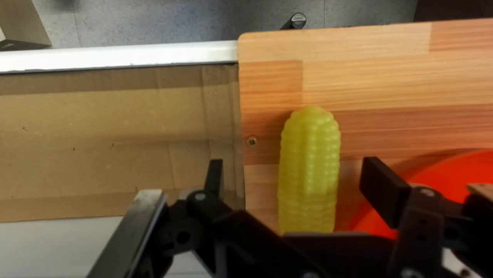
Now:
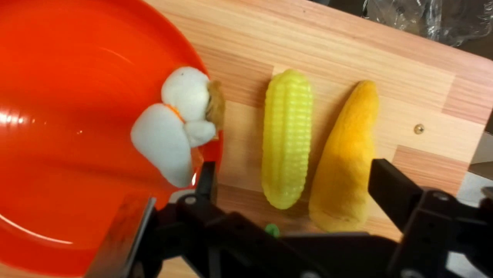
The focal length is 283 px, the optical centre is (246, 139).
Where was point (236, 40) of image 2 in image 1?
out of view
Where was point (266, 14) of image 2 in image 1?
out of view
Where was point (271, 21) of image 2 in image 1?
out of view
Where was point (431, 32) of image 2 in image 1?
out of view
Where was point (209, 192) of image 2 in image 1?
on the gripper
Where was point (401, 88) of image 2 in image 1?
out of view
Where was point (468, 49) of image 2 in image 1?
out of view
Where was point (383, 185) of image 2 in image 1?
on the gripper
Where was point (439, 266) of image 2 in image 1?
on the gripper
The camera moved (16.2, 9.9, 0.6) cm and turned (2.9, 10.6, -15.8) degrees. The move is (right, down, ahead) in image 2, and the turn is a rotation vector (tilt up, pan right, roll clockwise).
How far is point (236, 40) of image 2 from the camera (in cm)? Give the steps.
Match in image 1: out of view, so can't triangulate
Estimated depth ≈ 19.6 cm
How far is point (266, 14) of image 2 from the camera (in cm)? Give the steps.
Match in image 1: out of view, so can't triangulate
Estimated depth ≈ 19.5 cm
